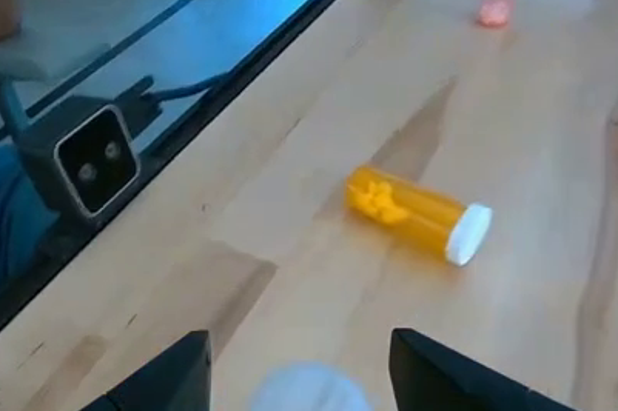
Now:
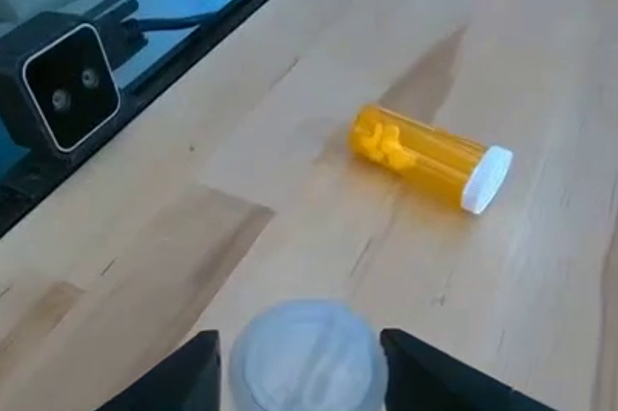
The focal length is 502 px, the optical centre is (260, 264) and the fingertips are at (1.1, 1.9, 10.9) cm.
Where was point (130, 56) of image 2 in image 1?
[147, 124]
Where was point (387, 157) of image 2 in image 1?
[380, 213]
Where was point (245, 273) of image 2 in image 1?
[253, 323]
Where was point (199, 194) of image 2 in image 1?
[211, 251]
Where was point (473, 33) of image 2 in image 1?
[462, 90]
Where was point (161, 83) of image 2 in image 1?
[177, 144]
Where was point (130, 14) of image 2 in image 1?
[147, 88]
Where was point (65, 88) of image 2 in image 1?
[91, 162]
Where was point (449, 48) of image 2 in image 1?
[437, 106]
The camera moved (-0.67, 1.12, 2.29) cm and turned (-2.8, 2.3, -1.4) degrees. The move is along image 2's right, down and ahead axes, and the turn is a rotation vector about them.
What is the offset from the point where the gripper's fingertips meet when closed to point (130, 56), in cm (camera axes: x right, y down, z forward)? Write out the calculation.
Match in image 1: (147, 124)
Lens distortion: small
Without the rotation = (147, 124) rotated by (2.8, -2.3, 1.4) degrees = (128, 93)
Shift in y = 93 - 56 = 37 px
Pixels from centre = 93 - 264 = -171 px
Depth = (focal length · move down - pixels from centre · move ahead) / shift = (502 · 1.12 - (-171) · 2.29) / 37 = (562.24 - (-391.59)) / 37 = 953.83 / 37 = 25.8 cm
Right of the camera ≈ -6.8 cm
Down from the camera ≈ -10.8 cm
From the fingertips = (right, down, depth) - fingertips = (-6.8, -10.8, 25.8) - (1.1, 1.9, 10.9) = (-7.9, -12.7, 14.9) cm
Between the fingers? no
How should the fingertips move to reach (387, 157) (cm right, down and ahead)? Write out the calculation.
Match in image 1: (380, 213)
Lens distortion: small
Without the rotation = (380, 213) rotated by (2.8, -2.3, 1.4) degrees = (361, 191)
Shift in y = 191 - 157 = 34 px
Pixels from centre = 191 - 264 = -73 px
Depth = (focal length · move down - pixels from centre · move ahead) / shift = (502 · 1.12 - (-73) · 2.29) / 34 = (562.24 - (-167.17)) / 34 = 729.41 / 34 = 21.5 cm
Right of the camera = (x - centre x) · depth / focal length = (387 - 260) · 21.5 / 502 = 5.4 cm
Down from the camera = (y - centre y) · depth / focal length = (157 - 264) · 21.5 / 502 = -4.6 cm
From the fingertips = (right, down, depth) - fingertips = (5.4, -4.6, 21.5) - (1.1, 1.9, 10.9) = (4.3, -6.5, 10.6) cm
Between the fingers? no
